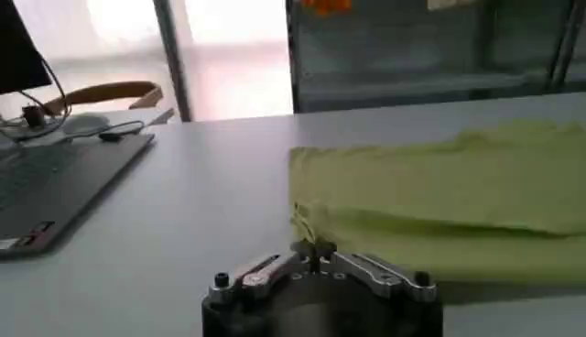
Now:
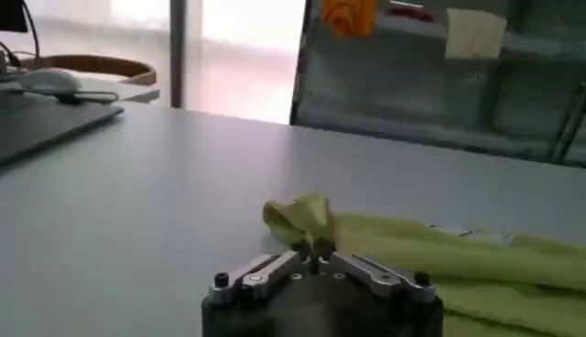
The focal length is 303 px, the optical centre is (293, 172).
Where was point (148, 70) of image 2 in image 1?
[153, 88]
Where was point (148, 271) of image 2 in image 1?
[221, 248]
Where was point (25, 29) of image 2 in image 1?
[49, 81]
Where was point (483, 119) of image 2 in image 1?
[481, 59]
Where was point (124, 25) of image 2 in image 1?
[121, 50]
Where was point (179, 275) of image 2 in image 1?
[242, 246]
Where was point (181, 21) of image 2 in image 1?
[171, 34]
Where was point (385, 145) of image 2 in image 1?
[381, 113]
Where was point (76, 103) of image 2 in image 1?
[117, 138]
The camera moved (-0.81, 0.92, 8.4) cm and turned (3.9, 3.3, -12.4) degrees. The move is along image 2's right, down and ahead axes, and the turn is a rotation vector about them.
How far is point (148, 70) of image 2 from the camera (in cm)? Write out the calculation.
Same point in image 1: (153, 88)
Lens distortion: small
Corrected for the turn = (153, 88) rotated by (-3.9, -3.3, 12.4) degrees = (154, 78)
Parallax in y = 78 - 70 = 8 px, too small to triangulate
Depth by eye ~ 155.1 cm
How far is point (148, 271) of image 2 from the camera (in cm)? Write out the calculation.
Same point in image 1: (221, 248)
Lens distortion: small
Corrected for the turn = (221, 248) rotated by (-3.9, -3.3, 12.4) degrees = (183, 252)
Parallax in x = 183 - 148 = 35 px
Pixels from centre = 183 - 293 = -110 px
Depth = (focal length * move right - pixels from centre * move ahead) / parallax = (303 * (-0.81) - (-110) * 8.4) / 35 = (-245.43 - (-924)) / 35 = 678.57 / 35 = 19.4 cm
